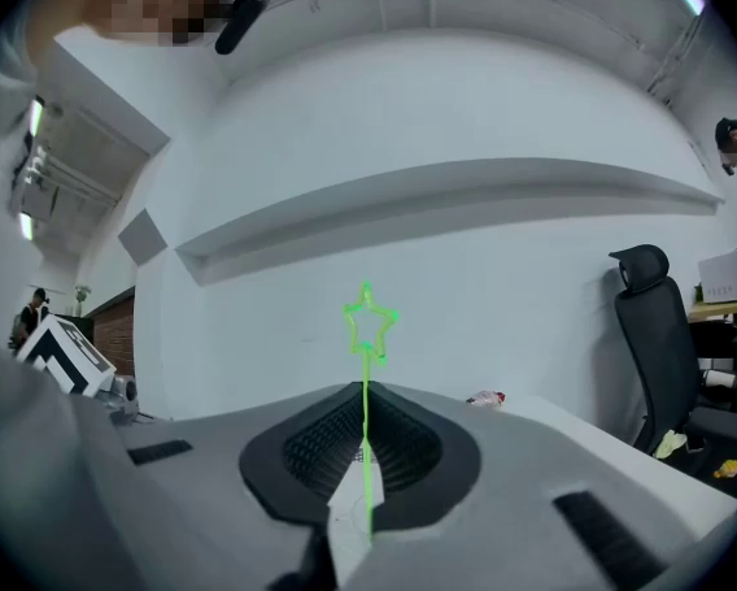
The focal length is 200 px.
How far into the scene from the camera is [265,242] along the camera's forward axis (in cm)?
75.8

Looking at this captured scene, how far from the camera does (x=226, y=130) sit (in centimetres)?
76.4

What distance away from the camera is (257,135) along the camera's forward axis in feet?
2.224

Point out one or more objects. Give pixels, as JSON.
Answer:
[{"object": "thin green star stick", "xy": [366, 350]}]

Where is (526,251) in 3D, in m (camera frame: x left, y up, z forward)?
(-0.554, 0.150, 0.571)

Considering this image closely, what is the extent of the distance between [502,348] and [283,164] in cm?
98.6

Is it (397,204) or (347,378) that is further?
(397,204)

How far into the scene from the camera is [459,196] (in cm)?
64.3

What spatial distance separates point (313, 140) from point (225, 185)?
1.402 ft

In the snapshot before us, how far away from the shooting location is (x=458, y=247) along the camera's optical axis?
0.617 m

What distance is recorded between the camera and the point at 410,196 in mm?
665

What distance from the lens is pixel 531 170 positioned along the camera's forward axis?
0.515 m

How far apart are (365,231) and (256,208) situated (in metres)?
0.398

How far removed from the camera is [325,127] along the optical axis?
60.3cm

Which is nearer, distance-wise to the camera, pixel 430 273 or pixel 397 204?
pixel 430 273

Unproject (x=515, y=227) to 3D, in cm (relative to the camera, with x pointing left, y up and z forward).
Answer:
(-53.5, 23.9, 59.0)

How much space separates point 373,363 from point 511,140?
891 mm
